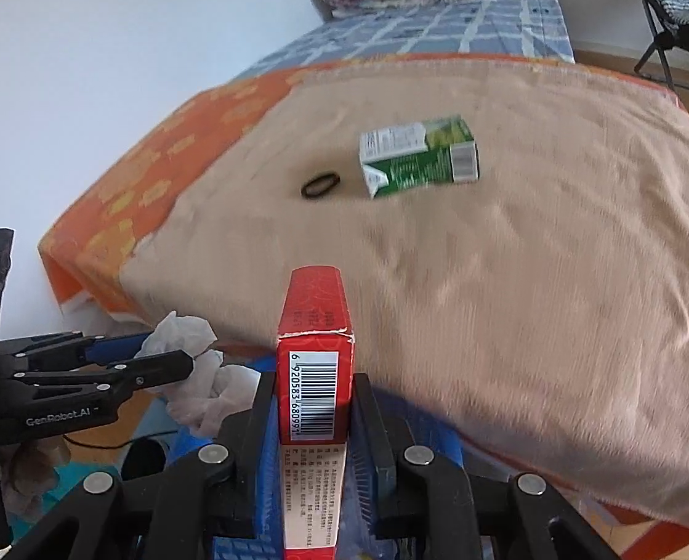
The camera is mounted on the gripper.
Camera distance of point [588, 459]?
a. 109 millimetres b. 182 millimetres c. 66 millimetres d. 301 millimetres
b
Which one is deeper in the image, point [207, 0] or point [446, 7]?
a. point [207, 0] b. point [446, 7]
b
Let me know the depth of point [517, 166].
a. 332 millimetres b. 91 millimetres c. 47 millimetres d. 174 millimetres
a
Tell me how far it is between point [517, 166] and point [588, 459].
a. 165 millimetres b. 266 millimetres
b
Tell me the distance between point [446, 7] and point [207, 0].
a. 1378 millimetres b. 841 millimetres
b
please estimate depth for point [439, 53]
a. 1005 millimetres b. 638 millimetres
b
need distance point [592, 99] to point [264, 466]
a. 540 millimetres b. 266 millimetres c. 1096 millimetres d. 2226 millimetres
a
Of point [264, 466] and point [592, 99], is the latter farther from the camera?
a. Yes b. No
a
